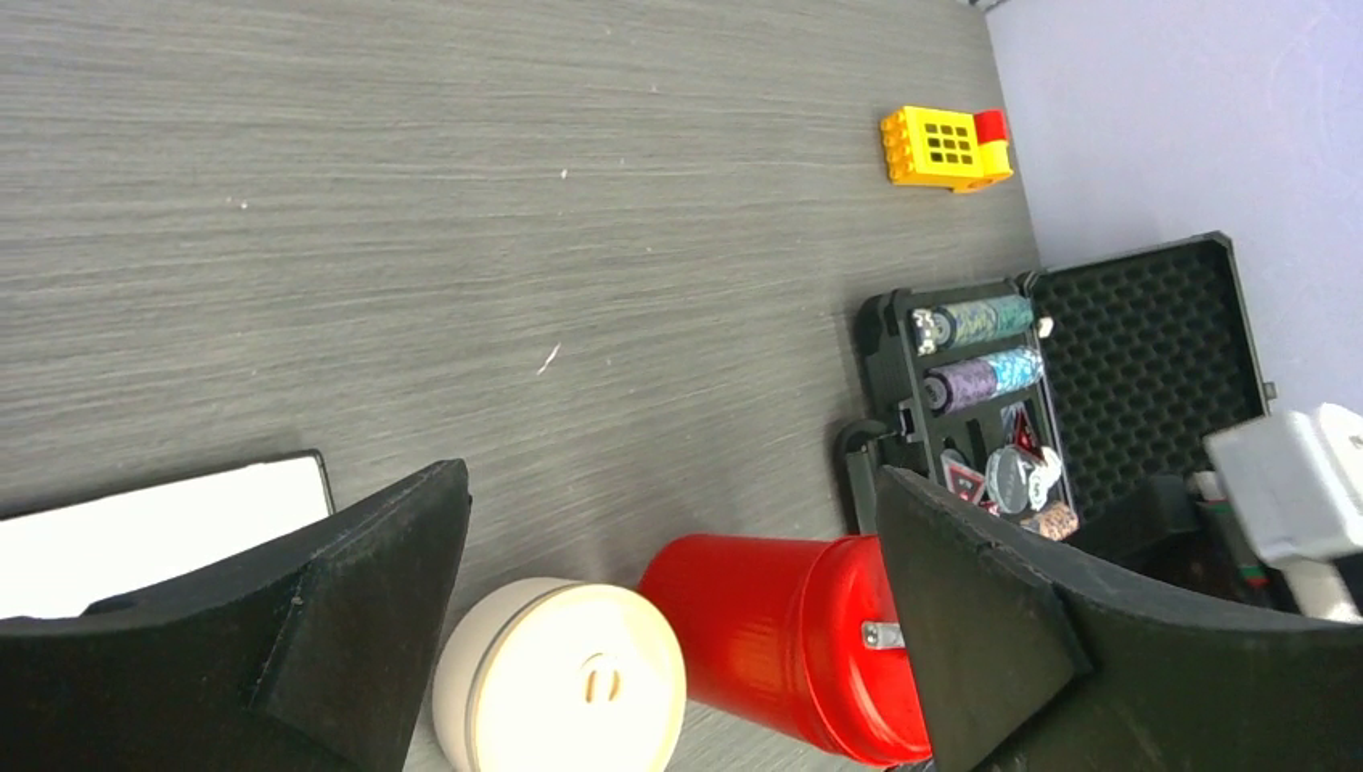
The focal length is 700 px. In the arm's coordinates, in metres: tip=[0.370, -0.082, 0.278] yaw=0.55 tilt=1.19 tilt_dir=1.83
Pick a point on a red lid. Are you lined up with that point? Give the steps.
Red lid: pixel (863, 690)
Going straight down, the gripper lands at: (378, 515)
Offset right in the picture ≈ 0.173 m
Offset up in the picture ≈ -0.078 m
Picture right, in the arm's axes = (cos(yaw), sin(yaw)) = (cos(0.55), sin(0.55)) = (0.853, 0.523)
Picture up, in the arm's axes = (-sin(yaw), cos(yaw)) = (-0.523, 0.853)
Move = offset right × picture right + offset up × picture up = 0.173 × (0.853, 0.523) + (-0.078) × (-0.523, 0.853) = (0.188, 0.024) m
Goal = tip + move = (0.370, -0.082) + (0.188, 0.024) = (0.558, -0.058) m
Distance to move = √(0.188² + 0.024²) = 0.190 m
Lined up (within 0.02 m)? 0.190 ≥ 0.02, so no
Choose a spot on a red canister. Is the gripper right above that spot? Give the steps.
Red canister: pixel (769, 602)
Going straight down, the gripper lands at: (378, 515)
Offset right in the picture ≈ 0.163 m
Offset up in the picture ≈ -0.042 m
Picture right, in the arm's axes = (cos(yaw), sin(yaw)) = (cos(0.55), sin(0.55)) = (0.853, 0.523)
Picture up, in the arm's axes = (-sin(yaw), cos(yaw)) = (-0.523, 0.853)
Move = offset right × picture right + offset up × picture up = 0.163 × (0.853, 0.523) + (-0.042) × (-0.523, 0.853) = (0.161, 0.049) m
Goal = tip + move = (0.370, -0.082) + (0.161, 0.049) = (0.531, -0.033) m
Distance to move = √(0.161² + 0.049²) = 0.168 m
Lined up (within 0.02 m)? 0.168 ≥ 0.02, so no
